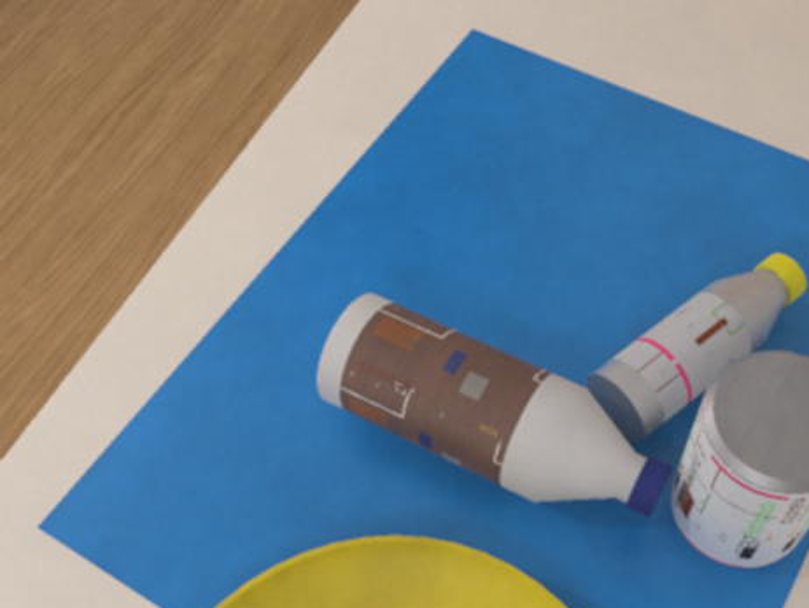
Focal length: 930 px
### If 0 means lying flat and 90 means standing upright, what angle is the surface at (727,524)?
90°

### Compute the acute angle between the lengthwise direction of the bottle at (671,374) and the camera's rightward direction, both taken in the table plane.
37°

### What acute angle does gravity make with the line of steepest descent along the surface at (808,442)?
90°

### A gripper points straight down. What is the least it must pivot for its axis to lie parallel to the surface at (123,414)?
88°

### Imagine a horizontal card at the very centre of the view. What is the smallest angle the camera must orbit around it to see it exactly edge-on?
55°

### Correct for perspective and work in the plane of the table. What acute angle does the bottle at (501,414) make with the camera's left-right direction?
31°

